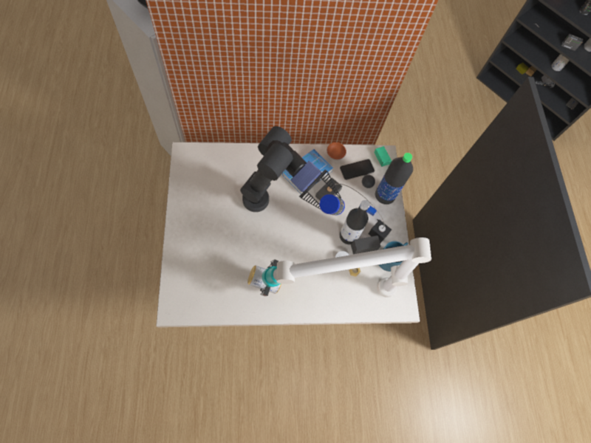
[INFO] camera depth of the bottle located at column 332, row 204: 139 centimeters
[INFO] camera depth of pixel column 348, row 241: 173 centimeters
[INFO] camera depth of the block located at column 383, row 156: 190 centimeters
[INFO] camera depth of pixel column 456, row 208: 217 centimeters
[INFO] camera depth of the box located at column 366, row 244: 170 centimeters
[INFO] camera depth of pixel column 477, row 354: 250 centimeters
